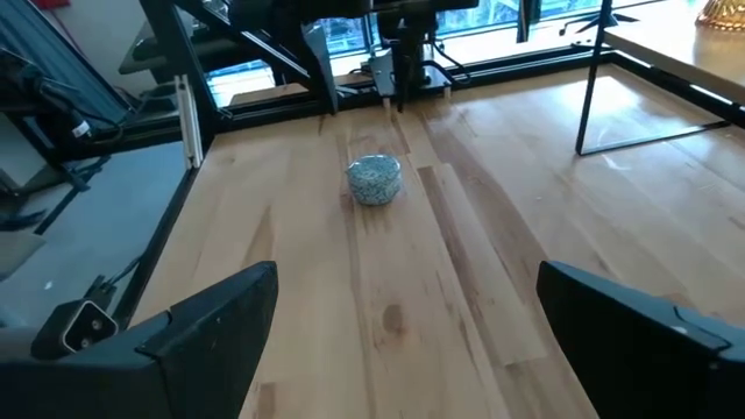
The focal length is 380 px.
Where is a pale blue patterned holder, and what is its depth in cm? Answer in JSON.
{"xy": [374, 172], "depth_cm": 42.9}
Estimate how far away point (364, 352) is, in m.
0.30
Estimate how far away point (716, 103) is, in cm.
50.2
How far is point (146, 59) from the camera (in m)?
0.91
